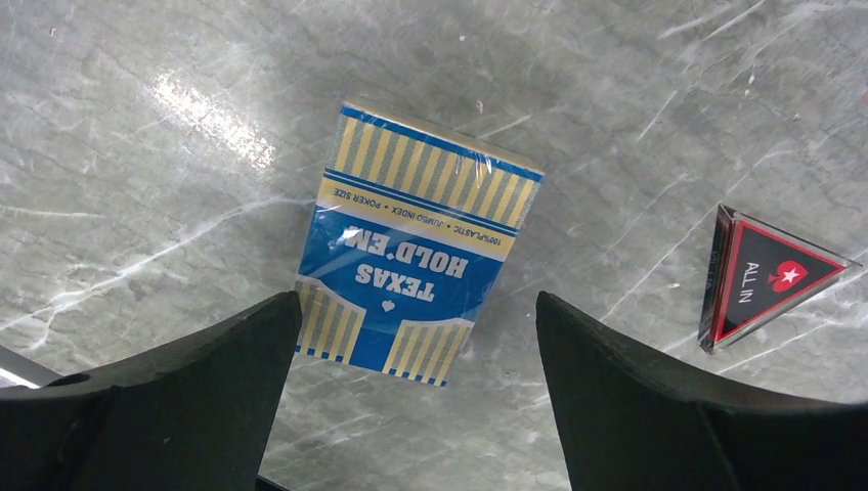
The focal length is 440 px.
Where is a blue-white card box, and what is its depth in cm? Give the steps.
Pixel: (420, 272)
Edge pixels: (311, 222), (497, 274)
Span in pixels = sqrt((497 - 311)^2 + (274 - 222)^2) = 193 px
True span: about 6.5 cm
Distance = focal length * true span / span in pixels = 440 * 6.5 / 193 = 14.8 cm
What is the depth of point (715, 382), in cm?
7.8
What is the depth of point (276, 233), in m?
0.162
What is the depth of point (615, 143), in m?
0.159
